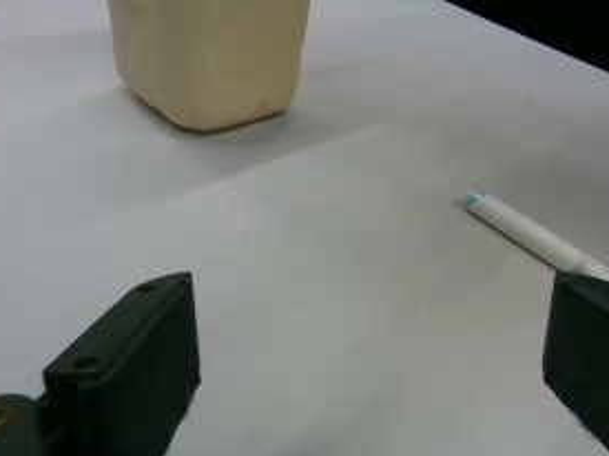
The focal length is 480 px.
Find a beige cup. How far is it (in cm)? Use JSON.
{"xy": [209, 52], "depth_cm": 22.1}
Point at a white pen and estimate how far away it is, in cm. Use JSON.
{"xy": [512, 224], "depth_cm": 23.7}
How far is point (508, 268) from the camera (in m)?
0.226
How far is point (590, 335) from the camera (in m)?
0.085
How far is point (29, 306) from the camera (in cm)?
16.1
